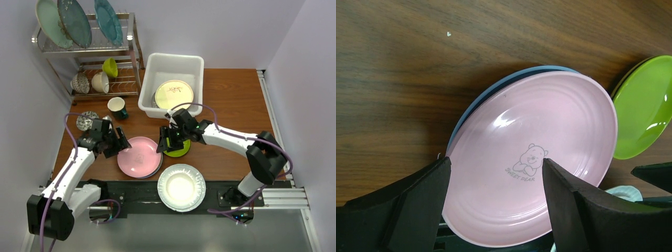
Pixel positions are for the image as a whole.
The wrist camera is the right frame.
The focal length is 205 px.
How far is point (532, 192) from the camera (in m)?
0.247
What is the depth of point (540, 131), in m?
0.214
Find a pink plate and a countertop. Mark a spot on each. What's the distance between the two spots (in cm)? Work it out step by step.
Pink plate: at (546, 121), depth ~ 21.0 cm
Countertop: at (415, 63), depth ~ 16.8 cm
Difference in the image plane ~ 12.4 cm
Depth difference = 21.0 - 16.8 = 4.2 cm
Straight-line distance = sqrt(difference in the image plane**2 + depth difference**2) = sqrt(12.4**2 + 4.2**2) = 13.1 cm
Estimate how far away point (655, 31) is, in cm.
25.9
